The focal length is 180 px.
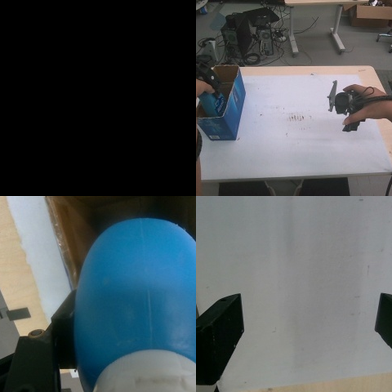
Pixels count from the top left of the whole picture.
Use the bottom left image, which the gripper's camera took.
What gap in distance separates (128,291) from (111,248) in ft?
0.070

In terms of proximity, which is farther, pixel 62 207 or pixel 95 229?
pixel 95 229

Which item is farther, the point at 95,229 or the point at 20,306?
the point at 20,306

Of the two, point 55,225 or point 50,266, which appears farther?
point 50,266

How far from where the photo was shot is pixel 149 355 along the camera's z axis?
2.15 inches

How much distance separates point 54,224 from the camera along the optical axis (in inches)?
4.69

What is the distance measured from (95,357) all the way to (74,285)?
0.074m

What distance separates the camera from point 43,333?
3.02 inches

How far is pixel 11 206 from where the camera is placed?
28.7cm

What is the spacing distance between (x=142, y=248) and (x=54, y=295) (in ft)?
0.884

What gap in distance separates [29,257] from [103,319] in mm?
276

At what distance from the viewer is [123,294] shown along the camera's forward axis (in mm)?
64

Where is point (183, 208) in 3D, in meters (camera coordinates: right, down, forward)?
(0.070, -0.071, 0.138)

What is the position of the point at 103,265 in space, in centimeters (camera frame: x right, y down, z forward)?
(0.2, -1.1, 7.2)

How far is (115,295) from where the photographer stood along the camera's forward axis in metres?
0.065

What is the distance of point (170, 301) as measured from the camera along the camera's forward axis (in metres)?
0.061

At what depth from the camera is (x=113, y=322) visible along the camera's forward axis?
0.063 metres
